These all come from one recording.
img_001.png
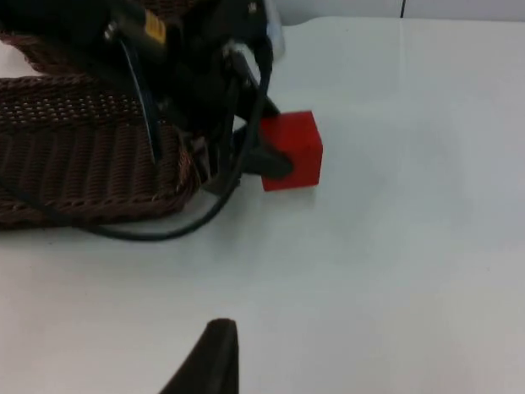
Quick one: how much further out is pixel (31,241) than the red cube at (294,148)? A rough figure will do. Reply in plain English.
The distance from the camera to pixel (31,241) exceeds that to the red cube at (294,148) by 0.07 metres.
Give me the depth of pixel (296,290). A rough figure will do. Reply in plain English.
The distance between the lens and pixel (296,290) is 0.44 metres.
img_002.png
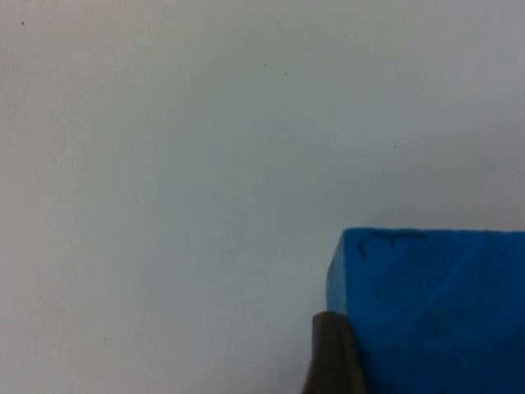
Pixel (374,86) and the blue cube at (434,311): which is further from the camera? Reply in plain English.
Of pixel (374,86) and the blue cube at (434,311), the camera is farther from pixel (374,86).
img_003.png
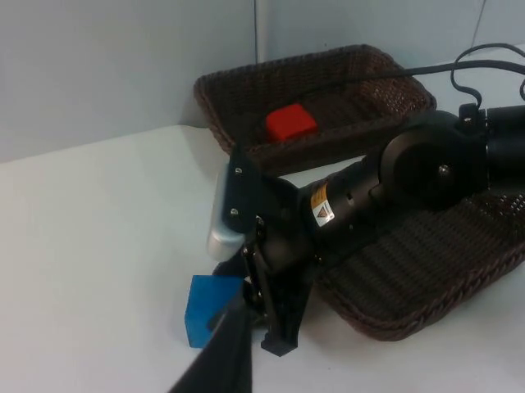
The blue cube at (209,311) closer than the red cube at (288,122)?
yes
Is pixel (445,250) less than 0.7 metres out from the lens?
yes
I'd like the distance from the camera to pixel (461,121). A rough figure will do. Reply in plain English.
From the lens, pixel (461,121) is about 0.32 metres away.
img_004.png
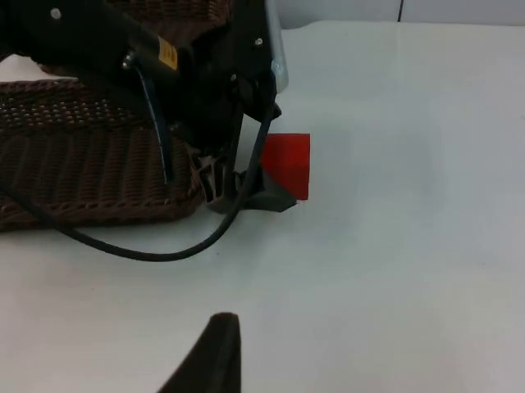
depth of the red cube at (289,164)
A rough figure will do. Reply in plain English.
The estimated depth of the red cube at (289,164) from the camera is 0.47 metres.
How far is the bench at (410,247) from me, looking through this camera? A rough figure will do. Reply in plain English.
From the lens, the bench at (410,247) is about 0.47 metres away.
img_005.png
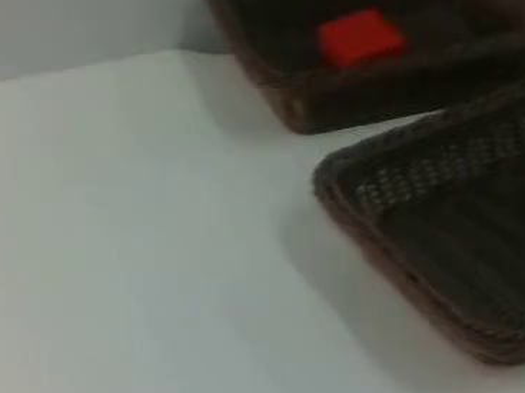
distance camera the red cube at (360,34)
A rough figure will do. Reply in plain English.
The picture puts the red cube at (360,34) at a depth of 0.69 metres.
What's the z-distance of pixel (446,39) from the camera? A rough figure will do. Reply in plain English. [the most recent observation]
From where the picture was taken, pixel (446,39) is about 0.77 metres away.
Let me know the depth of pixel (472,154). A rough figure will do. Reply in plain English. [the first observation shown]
The estimated depth of pixel (472,154) from the camera is 0.54 metres.
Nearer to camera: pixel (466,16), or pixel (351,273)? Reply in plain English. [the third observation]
Out of pixel (466,16) and pixel (351,273), closest to the camera is pixel (351,273).
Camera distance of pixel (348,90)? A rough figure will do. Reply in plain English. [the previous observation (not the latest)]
From where the picture was taken, pixel (348,90) is about 0.63 metres away.
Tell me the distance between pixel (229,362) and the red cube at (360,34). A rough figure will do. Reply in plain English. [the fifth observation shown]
Taking depth into account, pixel (229,362) and the red cube at (360,34) are 0.29 metres apart.
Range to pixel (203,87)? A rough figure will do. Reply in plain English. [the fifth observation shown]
The camera is separated from pixel (203,87) by 0.76 metres.
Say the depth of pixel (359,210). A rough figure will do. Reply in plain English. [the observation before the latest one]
The depth at pixel (359,210) is 0.50 metres.
